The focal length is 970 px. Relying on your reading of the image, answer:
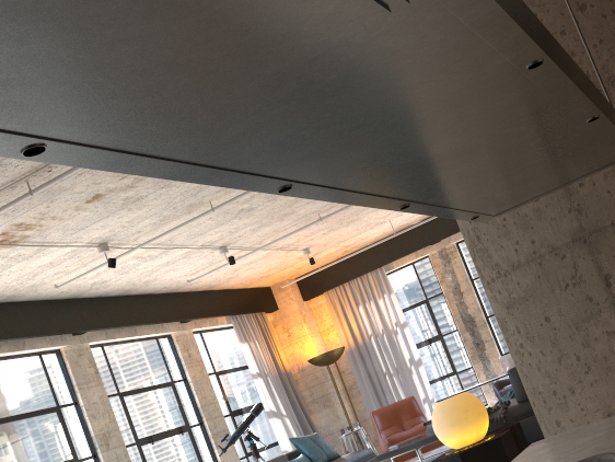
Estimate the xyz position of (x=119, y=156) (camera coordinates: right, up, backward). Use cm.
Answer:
(-24, 9, -128)

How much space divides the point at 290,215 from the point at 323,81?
1000cm

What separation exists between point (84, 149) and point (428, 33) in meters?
0.45

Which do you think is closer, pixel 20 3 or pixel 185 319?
pixel 20 3

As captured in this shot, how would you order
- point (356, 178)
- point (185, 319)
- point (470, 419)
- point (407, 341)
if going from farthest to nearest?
point (407, 341) > point (185, 319) > point (470, 419) > point (356, 178)

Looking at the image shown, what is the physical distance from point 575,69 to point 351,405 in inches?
515

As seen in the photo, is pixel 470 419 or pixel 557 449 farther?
pixel 470 419

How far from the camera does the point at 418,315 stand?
1526 cm

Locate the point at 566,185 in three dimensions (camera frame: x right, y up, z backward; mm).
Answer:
(809, 144, -2996)

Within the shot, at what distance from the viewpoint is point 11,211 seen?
7657 mm

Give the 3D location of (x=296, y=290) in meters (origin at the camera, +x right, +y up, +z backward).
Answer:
(-0.18, -0.97, -15.73)

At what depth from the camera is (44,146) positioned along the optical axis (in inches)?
45.4

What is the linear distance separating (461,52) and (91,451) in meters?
10.2

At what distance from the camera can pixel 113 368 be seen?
1182cm

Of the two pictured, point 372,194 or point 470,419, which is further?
point 470,419

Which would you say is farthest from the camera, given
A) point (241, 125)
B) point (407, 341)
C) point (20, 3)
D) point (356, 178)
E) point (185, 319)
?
point (407, 341)

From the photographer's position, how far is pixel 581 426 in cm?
327

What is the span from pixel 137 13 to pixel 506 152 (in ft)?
4.58

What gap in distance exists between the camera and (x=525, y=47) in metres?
1.46

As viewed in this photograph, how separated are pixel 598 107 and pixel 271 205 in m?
8.50

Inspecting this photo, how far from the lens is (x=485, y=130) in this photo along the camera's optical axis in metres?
1.90

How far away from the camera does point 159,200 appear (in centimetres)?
881

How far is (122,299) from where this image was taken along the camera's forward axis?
12083 millimetres
